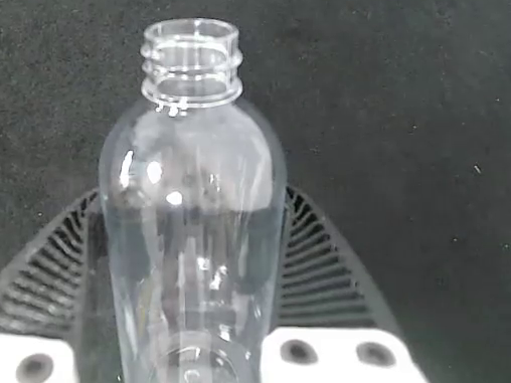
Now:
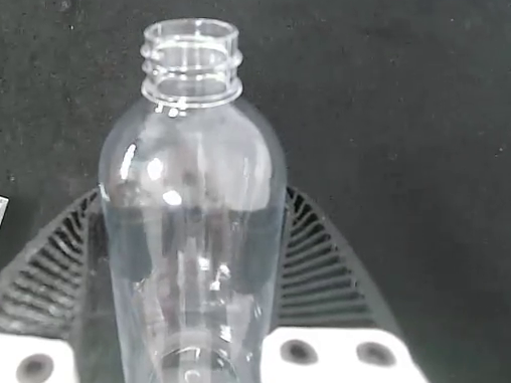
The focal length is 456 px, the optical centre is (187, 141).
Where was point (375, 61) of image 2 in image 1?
[286, 61]
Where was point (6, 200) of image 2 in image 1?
out of view
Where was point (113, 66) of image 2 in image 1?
[41, 98]
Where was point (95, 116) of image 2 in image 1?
[28, 148]
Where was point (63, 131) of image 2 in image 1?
out of view
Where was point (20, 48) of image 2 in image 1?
out of view
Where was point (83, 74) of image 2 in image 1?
[13, 110]
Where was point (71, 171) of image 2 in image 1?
[11, 204]
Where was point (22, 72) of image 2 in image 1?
out of view
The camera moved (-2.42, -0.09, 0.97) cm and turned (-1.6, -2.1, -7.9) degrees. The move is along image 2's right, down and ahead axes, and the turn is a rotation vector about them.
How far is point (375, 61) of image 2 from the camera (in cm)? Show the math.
Same point in image 1: (286, 61)
Lens distortion: small
Without the rotation = (286, 61) rotated by (1.6, 2.1, 7.9) degrees = (315, 63)
Parallax in x = 315 - 375 = -60 px
Pixels from centre = 315 - 187 = 128 px
Depth = (focal length × move right - pixels from centre × move ahead) / parallax = (456 × (-2.42) - 128 × 0.97) / (-60) = (-1103.52 - 124.16) / (-60) = -1227.68 / (-60) = 20.5 cm
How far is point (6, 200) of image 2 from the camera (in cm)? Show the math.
Same point in image 1: out of view, so can't triangulate
Depth ≈ 20.2 cm
